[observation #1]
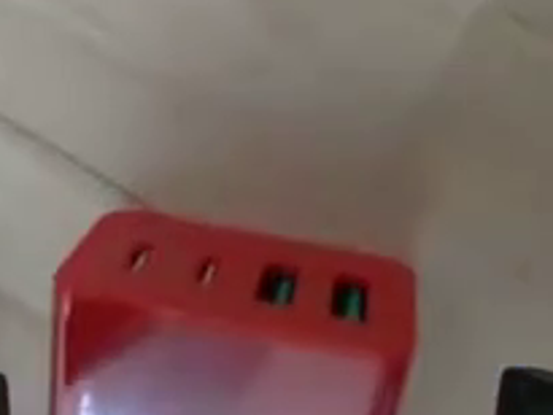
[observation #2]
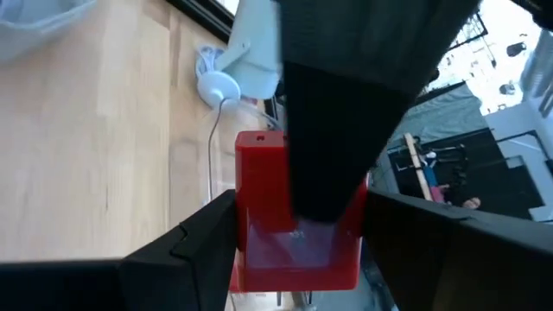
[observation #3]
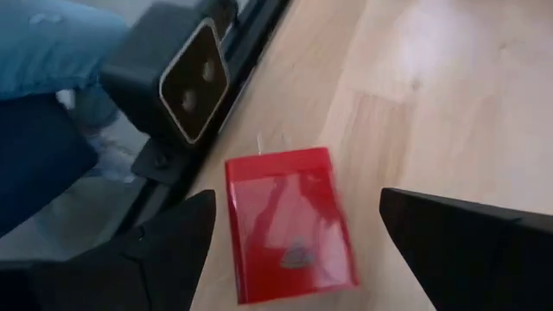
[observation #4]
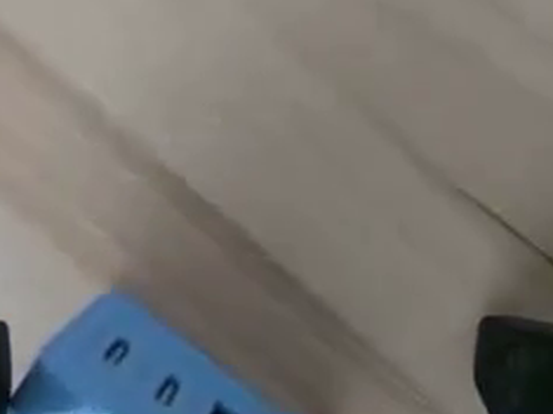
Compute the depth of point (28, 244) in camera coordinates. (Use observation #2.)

~22.9 centimetres.

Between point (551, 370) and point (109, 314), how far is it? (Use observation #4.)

~6.3 centimetres.

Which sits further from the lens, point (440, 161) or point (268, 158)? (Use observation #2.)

Point (440, 161).

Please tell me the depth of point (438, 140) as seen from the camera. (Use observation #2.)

~344.1 centimetres.

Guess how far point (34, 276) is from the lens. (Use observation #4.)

~12.8 centimetres.

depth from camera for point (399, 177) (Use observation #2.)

~294.6 centimetres.

